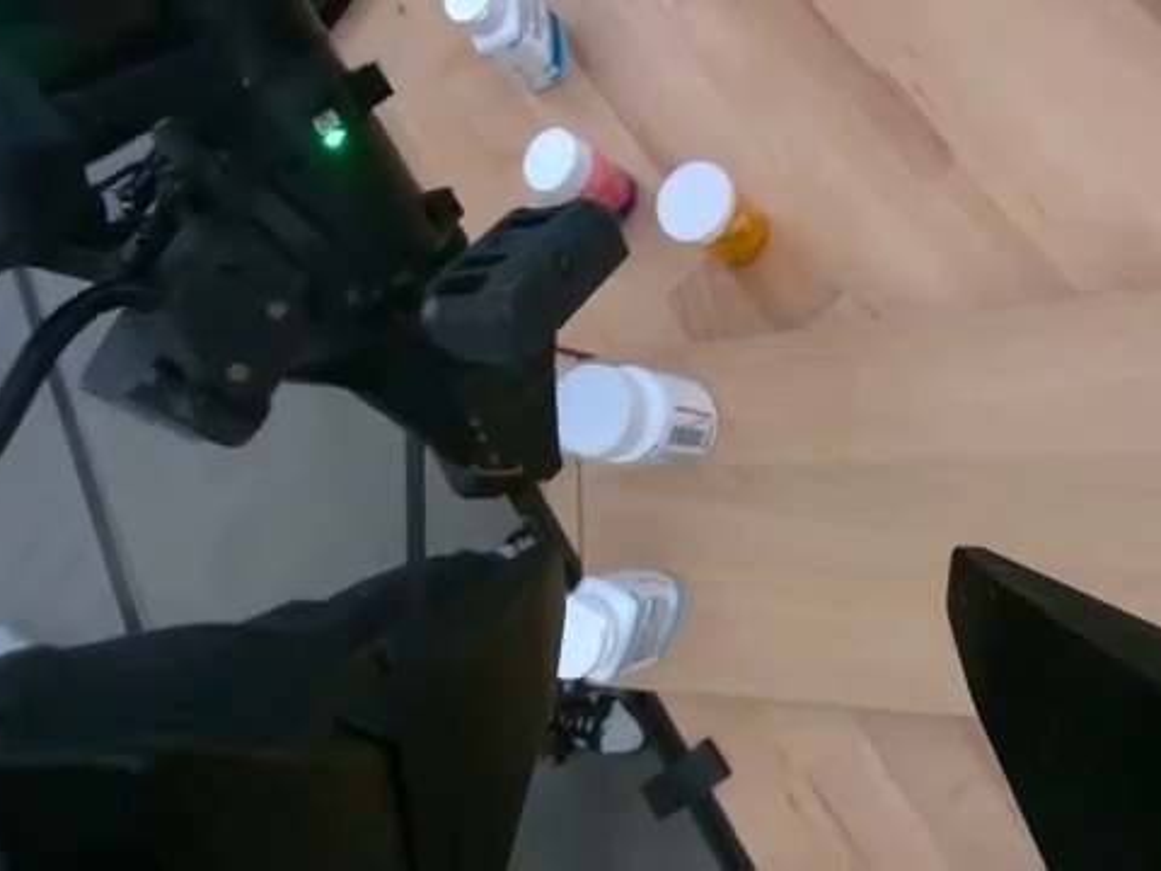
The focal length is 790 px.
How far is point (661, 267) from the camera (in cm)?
51.3
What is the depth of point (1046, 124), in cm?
41.4
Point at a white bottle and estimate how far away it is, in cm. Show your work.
Location: (625, 606)
Edge pixels: (615, 678), (629, 573)
Apparent size = sqrt((629 - 615)^2 + (678 - 573)^2) = 106 px
Physical size ≈ 5.3 cm
Depth = focal length * physical size / apparent size = 790 * 5.3 / 106 = 39.5 cm
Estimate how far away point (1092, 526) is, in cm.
35.2
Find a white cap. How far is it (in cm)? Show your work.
Location: (700, 197)
Edge pixels: (697, 163), (697, 243)
Apparent size = 243 - 163 = 80 px
Physical size ≈ 4.5 cm
Depth = focal length * physical size / apparent size = 790 * 4.5 / 80 = 44.4 cm
